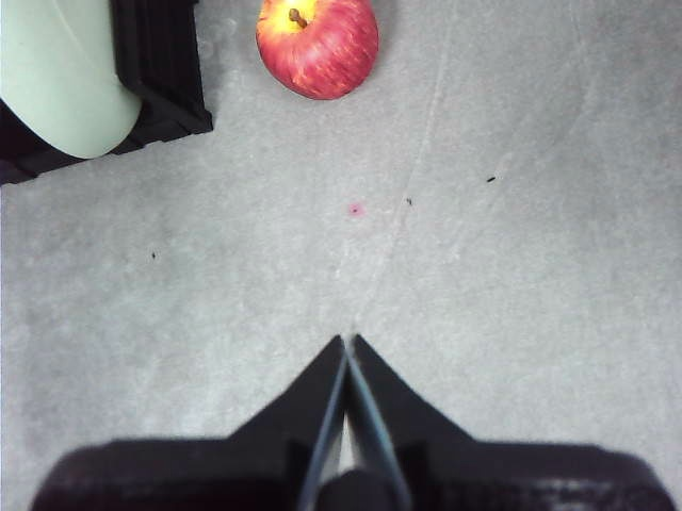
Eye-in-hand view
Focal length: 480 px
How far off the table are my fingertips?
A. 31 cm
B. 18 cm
B. 18 cm
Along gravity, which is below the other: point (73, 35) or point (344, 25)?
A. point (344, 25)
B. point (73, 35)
A. point (344, 25)
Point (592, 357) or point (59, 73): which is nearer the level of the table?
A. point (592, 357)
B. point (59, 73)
A. point (592, 357)
